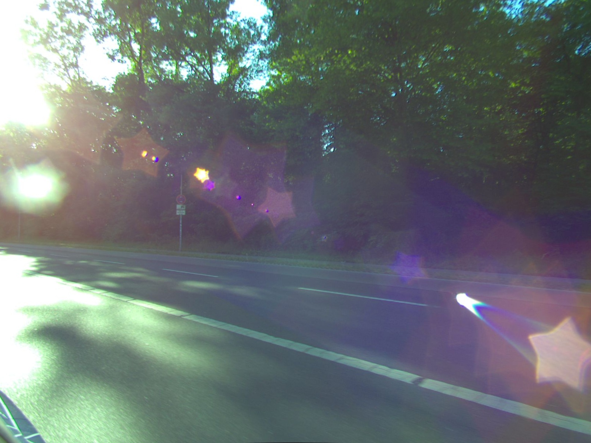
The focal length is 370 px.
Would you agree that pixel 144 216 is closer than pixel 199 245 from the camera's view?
No

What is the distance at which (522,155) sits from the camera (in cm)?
2309

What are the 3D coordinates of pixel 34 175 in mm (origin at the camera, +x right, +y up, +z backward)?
(-27832, 4806, -39204)

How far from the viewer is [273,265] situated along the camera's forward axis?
13341 millimetres

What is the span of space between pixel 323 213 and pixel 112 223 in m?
23.6

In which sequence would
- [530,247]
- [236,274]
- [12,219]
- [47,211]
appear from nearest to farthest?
[236,274], [530,247], [47,211], [12,219]

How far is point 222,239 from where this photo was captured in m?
25.5

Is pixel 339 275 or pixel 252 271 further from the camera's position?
pixel 252 271

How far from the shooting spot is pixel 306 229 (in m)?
20.3

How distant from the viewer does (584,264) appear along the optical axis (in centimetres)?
1190

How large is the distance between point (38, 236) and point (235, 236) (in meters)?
41.3

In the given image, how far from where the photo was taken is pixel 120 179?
4100cm

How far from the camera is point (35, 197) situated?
52.0m

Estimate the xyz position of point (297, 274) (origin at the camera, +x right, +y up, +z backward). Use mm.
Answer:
(50, -1522, -10989)

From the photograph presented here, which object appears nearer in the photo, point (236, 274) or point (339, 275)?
point (339, 275)

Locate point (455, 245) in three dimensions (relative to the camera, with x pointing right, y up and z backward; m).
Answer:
(8.69, -1.27, -19.96)

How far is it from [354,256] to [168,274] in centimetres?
895

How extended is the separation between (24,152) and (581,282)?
53131 millimetres

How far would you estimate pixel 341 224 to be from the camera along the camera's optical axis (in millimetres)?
18609

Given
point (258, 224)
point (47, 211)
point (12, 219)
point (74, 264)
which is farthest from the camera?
point (12, 219)

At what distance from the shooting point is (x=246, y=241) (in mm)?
23960

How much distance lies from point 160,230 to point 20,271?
19.6 m

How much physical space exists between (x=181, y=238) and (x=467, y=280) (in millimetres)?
24342
